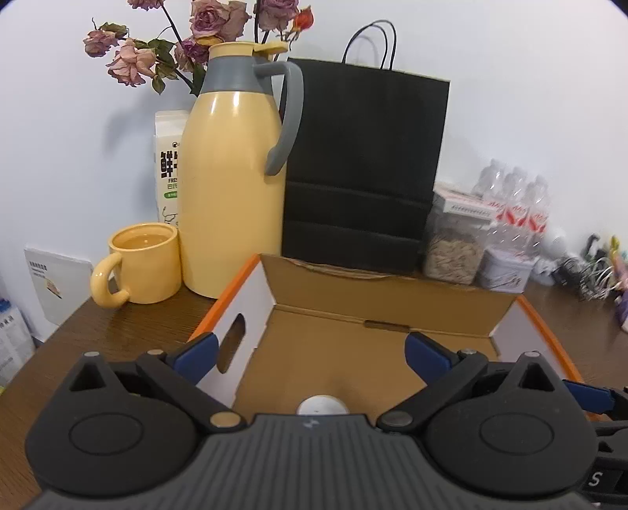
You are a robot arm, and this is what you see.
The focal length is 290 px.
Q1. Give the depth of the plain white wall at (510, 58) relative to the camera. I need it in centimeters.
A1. approx. 39.1 centimeters

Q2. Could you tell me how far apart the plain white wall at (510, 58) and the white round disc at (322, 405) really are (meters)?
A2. approx. 0.691 meters

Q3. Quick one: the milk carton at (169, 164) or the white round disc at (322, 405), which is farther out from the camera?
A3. the milk carton

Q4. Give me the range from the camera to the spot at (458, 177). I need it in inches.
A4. approx. 20.5 inches

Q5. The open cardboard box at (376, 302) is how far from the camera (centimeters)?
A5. approx. 33.4 centimeters

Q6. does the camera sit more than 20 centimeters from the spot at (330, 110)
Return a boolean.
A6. true

